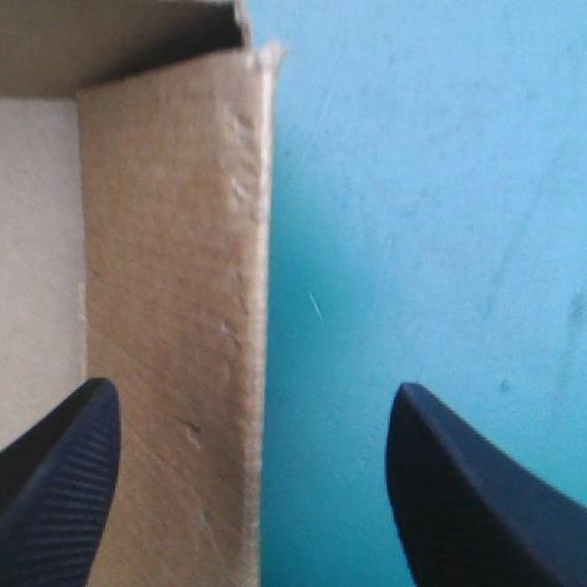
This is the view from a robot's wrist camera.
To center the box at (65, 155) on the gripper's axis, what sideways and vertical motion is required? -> 2.7 in left, 1.3 in up
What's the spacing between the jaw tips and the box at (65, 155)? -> about 5.4 in
